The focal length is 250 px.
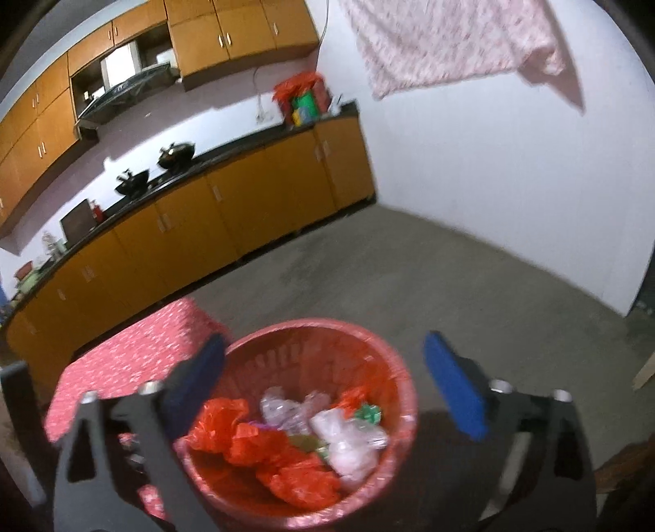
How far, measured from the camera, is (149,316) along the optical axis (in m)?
0.48

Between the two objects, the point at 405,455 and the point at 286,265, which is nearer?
the point at 405,455

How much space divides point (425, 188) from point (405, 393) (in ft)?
4.72

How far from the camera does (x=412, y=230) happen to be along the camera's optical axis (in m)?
1.48

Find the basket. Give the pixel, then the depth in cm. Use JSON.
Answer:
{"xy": [315, 332], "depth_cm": 34.0}

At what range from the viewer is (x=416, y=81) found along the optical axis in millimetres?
996

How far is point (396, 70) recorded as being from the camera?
3.463ft

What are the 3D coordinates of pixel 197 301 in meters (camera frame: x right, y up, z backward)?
(-0.858, -0.233, -1.506)

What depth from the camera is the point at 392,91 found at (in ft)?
3.92

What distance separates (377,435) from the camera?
0.23 m

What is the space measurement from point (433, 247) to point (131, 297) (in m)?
2.04

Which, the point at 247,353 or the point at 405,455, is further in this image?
the point at 247,353

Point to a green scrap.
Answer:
(371, 415)

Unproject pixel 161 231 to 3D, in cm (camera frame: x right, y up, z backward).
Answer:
(-108.3, 23.5, -138.6)

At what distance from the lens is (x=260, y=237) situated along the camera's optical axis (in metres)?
1.72

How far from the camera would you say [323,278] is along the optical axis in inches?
52.57

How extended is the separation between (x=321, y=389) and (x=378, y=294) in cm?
76.0

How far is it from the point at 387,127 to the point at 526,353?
1.48m

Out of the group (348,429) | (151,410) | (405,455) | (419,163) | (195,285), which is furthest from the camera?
(195,285)
